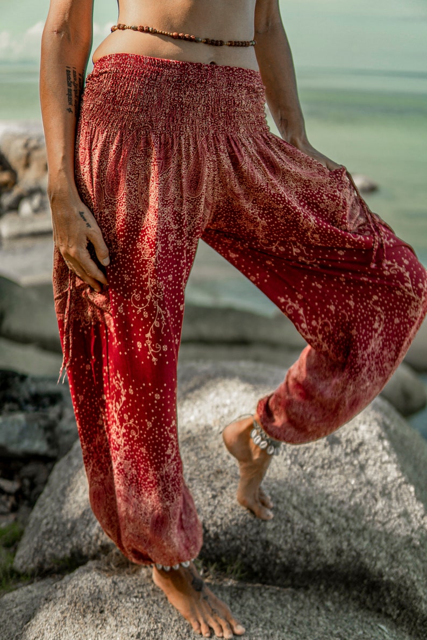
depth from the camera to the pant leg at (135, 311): 168cm.
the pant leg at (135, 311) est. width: 23cm.
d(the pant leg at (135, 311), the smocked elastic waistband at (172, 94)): 40cm.
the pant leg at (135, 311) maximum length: 93cm.
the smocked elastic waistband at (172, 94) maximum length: 33cm.
